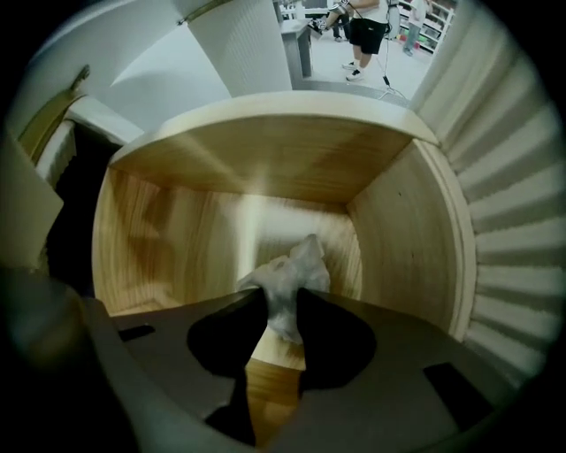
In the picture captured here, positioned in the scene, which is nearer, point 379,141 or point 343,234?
point 379,141

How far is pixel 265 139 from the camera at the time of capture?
0.171 feet

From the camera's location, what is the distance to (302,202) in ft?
0.427

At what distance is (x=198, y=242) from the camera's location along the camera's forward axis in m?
0.150

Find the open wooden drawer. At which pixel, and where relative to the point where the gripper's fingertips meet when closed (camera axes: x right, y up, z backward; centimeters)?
(403, 209), offset (6.3, 6.0, 5.8)

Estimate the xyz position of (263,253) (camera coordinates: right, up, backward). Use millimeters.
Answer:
(-18, -29, -133)

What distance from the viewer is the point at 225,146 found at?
0.197ft

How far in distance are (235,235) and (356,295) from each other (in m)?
0.139

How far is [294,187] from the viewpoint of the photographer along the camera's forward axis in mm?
102

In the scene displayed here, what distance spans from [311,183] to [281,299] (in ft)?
0.298

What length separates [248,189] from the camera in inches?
4.94

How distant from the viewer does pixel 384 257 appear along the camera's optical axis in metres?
0.073

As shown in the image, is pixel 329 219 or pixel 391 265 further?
pixel 329 219

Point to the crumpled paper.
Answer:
(294,270)

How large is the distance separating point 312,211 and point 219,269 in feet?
0.397

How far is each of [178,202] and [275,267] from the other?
0.558ft

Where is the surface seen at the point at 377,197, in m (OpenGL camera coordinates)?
(0.056, 0.016, -0.068)

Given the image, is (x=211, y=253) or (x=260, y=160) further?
(x=211, y=253)

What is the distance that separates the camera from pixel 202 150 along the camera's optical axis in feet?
0.213
